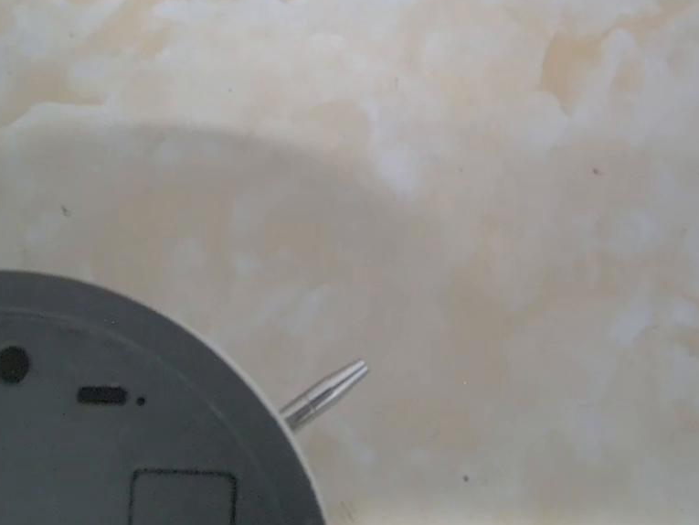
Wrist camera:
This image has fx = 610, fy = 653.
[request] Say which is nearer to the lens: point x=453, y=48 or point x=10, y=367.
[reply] Point x=10, y=367.
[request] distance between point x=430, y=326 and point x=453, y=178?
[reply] 3.5 cm.
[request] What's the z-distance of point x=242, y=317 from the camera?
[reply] 15.3 cm.
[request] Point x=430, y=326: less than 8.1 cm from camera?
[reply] No.
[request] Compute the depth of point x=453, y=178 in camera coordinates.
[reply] 15.7 cm.
